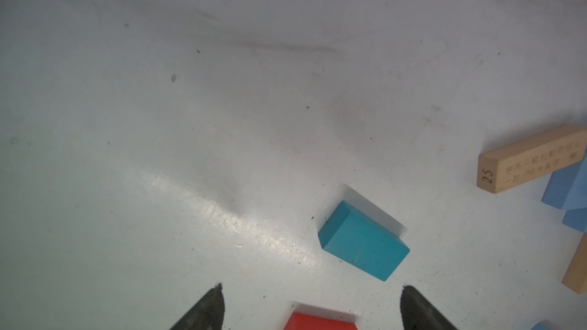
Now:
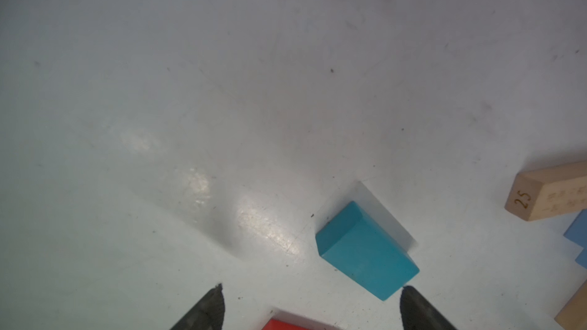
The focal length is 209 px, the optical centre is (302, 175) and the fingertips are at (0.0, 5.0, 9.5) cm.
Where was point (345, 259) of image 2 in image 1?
[343, 249]
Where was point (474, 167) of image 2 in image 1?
[439, 156]
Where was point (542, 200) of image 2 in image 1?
[501, 174]
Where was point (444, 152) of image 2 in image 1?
[410, 150]
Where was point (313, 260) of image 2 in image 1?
[320, 255]
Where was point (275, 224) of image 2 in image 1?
[284, 229]
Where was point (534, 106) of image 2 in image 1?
[476, 100]
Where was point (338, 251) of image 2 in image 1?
[338, 244]
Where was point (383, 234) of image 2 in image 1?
[372, 224]
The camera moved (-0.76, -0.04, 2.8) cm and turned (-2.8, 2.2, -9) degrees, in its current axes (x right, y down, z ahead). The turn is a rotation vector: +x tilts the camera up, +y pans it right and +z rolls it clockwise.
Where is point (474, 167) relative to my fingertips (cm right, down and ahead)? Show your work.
Match in image 1: (439, 156)
Lens distortion: small
Without the rotation = (439, 156) rotated by (2.8, -2.2, 9) degrees = (430, 167)
Shift in x = 430 − 474 = -44 px
Pixels from centre = 430 − 302 = 128 px
Depth = (focal length × move right − pixels from centre × move ahead) ÷ shift = (209 × (-0.76) − 128 × 2.8) ÷ (-44) = (-158.84 − 358.4) ÷ (-44) = -517.24 ÷ (-44) = 11.8 cm
Right of the camera = (x − centre x) × depth ÷ focal length = (474 − 302) × 11.8 ÷ 209 = 9.7 cm
Down from the camera = (y − centre y) × depth ÷ focal length = (167 − 175) × 11.8 ÷ 209 = -0.5 cm
From the fingertips = (right, down, depth) − fingertips = (9.7, -0.5, 11.8) − (0.0, 5.0, 9.5) = (9.7, -5.5, 2.3) cm
If I closed now, would that point be between the fingertips? no
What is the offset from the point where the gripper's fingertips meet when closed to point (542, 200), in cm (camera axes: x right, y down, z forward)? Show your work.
Match in image 1: (501, 174)
Lens distortion: small
Without the rotation = (501, 174) rotated by (2.8, -2.2, 9) degrees = (484, 193)
Shift in x = 484 − 542 = -58 px
Pixels from centre = 484 − 302 = 182 px
Depth = (focal length × move right − pixels from centre × move ahead) ÷ shift = (209 × (-0.76) − 182 × 2.8) ÷ (-58) = (-158.84 − 509.6) ÷ (-58) = -668.44 ÷ (-58) = 11.5 cm
Right of the camera = (x − centre x) × depth ÷ focal length = (542 − 302) × 11.5 ÷ 209 = 13.2 cm
Down from the camera = (y − centre y) × depth ÷ focal length = (200 − 175) × 11.5 ÷ 209 = 1.4 cm
From the fingertips = (right, down, depth) − fingertips = (13.2, 1.4, 11.5) − (0.0, 5.0, 9.5) = (13.2, -3.6, 2.0) cm
If I closed now, would that point be between the fingertips? no
